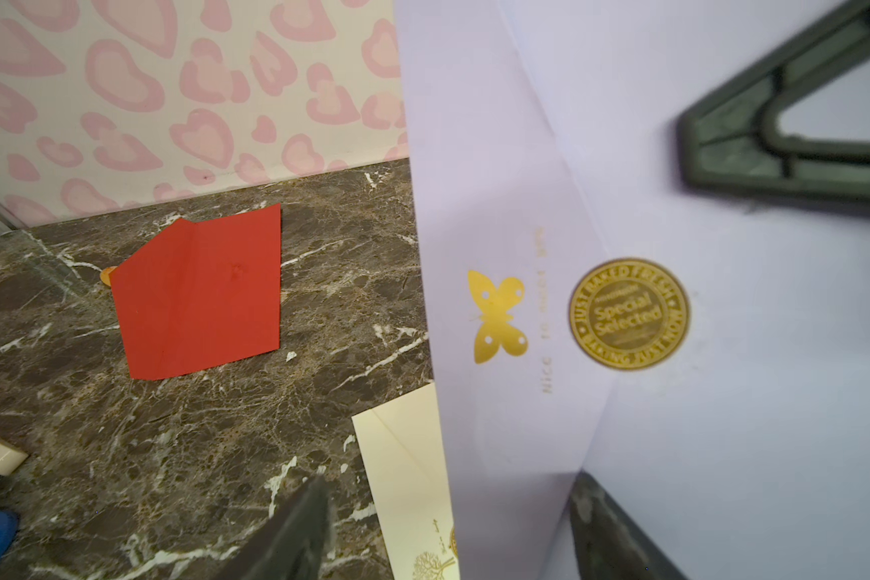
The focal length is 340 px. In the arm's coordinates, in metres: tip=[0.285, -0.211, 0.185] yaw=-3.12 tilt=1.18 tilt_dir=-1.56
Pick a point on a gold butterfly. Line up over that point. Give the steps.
Gold butterfly: at (495, 300)
Where the gripper would land: (446, 491)
Gap right in the image ≈ 0.011 m
Gap up in the image ≈ 0.031 m
Image right, in the arm's axes = (cos(yaw), sin(yaw)) = (cos(-3.12), sin(-3.12)) = (-1.000, -0.022)
Image up, in the arm's axes = (-sin(yaw), cos(yaw)) = (0.022, -1.000)
Move = gap right * image right + gap up * image up = 0.011 * (-1.000, -0.022) + 0.031 * (0.022, -1.000) = (-0.010, -0.031) m
Target = tip + move = (0.285, -0.211) + (-0.010, -0.031) = (0.275, -0.242) m
Length of the move = sqrt((-0.010)^2 + (-0.031)^2) = 0.033 m
Already lined up (within 0.02 m)? 0.033 >= 0.02, so no
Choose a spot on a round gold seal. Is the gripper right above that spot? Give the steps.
Round gold seal: at (629, 302)
Where the gripper would land: (446, 491)
Gap right in the image ≈ 0.040 m
Gap up in the image ≈ 0.025 m
Image right, in the arm's axes = (cos(yaw), sin(yaw)) = (cos(-3.12), sin(-3.12)) = (-1.000, -0.022)
Image up, in the arm's axes = (-sin(yaw), cos(yaw)) = (0.022, -1.000)
Move = gap right * image right + gap up * image up = 0.040 * (-1.000, -0.022) + 0.025 * (0.022, -1.000) = (-0.039, -0.026) m
Target = tip + move = (0.285, -0.211) + (-0.039, -0.026) = (0.246, -0.237) m
Length of the move = sqrt((-0.039)^2 + (-0.026)^2) = 0.047 m
Lined up (within 0.02 m)? 0.047 >= 0.02, so no
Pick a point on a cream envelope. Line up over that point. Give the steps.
Cream envelope: at (398, 430)
Where the gripper would land: (446, 491)
Gap right in the image ≈ -0.034 m
Gap up in the image ≈ 0.081 m
Image right, in the arm's axes = (cos(yaw), sin(yaw)) = (cos(-3.12), sin(-3.12)) = (-1.000, -0.022)
Image up, in the arm's axes = (-sin(yaw), cos(yaw)) = (0.022, -1.000)
Move = gap right * image right + gap up * image up = -0.034 * (-1.000, -0.022) + 0.081 * (0.022, -1.000) = (0.036, -0.080) m
Target = tip + move = (0.285, -0.211) + (0.036, -0.080) = (0.321, -0.291) m
Length of the move = sqrt(0.036^2 + (-0.080)^2) = 0.088 m
Already lined up (within 0.02 m)? 0.088 >= 0.02, so no
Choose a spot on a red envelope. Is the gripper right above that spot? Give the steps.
Red envelope: at (198, 285)
Where the gripper would land: (446, 491)
Gap right in the image ≈ -0.266 m
Gap up in the image ≈ 0.226 m
Image right, in the arm's axes = (cos(yaw), sin(yaw)) = (cos(-3.12), sin(-3.12)) = (-1.000, -0.022)
Image up, in the arm's axes = (-sin(yaw), cos(yaw)) = (0.022, -1.000)
Move = gap right * image right + gap up * image up = -0.266 * (-1.000, -0.022) + 0.226 * (0.022, -1.000) = (0.271, -0.220) m
Target = tip + move = (0.285, -0.211) + (0.271, -0.220) = (0.556, -0.431) m
Length of the move = sqrt(0.271^2 + (-0.220)^2) = 0.349 m
Lined up (within 0.02 m)? 0.349 >= 0.02, so no
